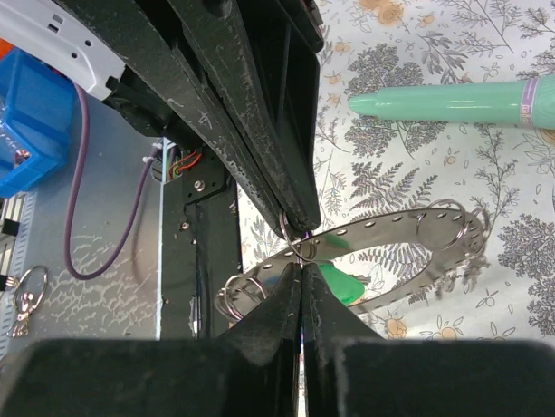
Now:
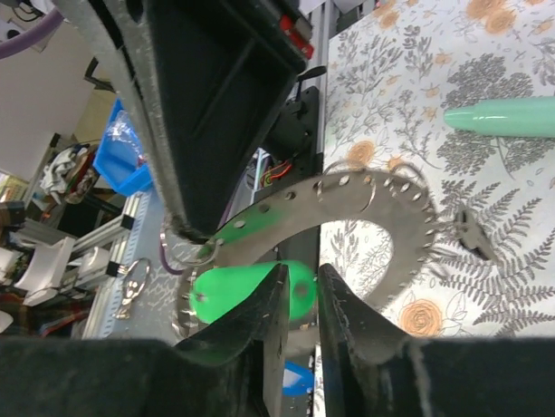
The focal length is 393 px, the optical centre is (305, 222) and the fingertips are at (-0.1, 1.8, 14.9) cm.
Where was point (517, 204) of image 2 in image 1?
[418, 181]
